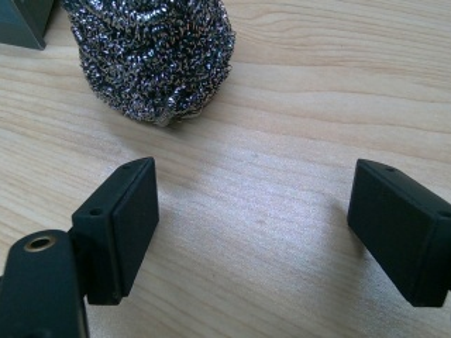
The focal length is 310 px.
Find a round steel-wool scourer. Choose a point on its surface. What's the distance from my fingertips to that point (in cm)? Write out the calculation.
Where the fingertips would meet: pixel (253, 186), depth ~ 11.2 cm
Round steel-wool scourer: pixel (155, 44), depth ~ 9.1 cm
Ahead = object depth - fingertip depth = 9.1 - 11.2 = -2.1 cm
Right of the fingertips ~ -3.1 cm
Down from the fingertips ~ -4.4 cm
Total distance = sqrt(ahead**2 + right**2 + down**2) = sqrt((-2.1)**2 + (-3.1)**2 + (-4.4)**2) = 5.8 cm
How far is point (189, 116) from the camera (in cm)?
12.0
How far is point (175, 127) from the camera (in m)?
0.124
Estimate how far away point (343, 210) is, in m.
0.109
